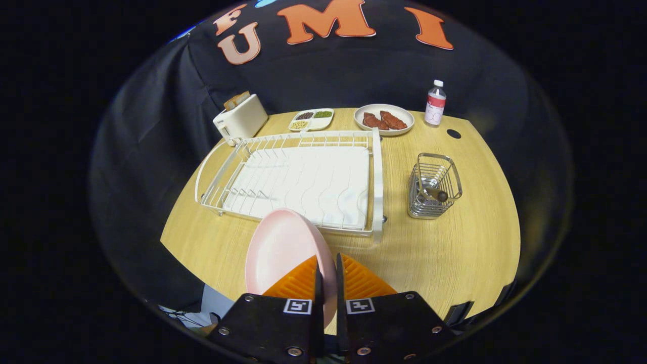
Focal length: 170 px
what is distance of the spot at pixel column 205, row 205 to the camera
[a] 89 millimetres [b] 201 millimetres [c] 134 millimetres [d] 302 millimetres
d
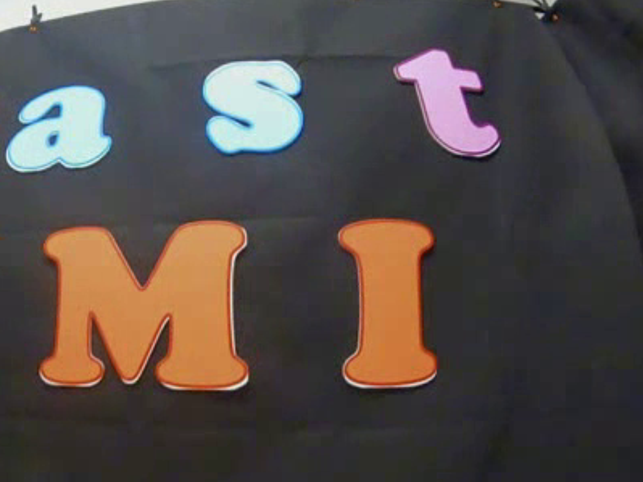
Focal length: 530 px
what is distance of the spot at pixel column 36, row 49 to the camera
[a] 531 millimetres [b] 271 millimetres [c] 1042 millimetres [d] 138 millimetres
c
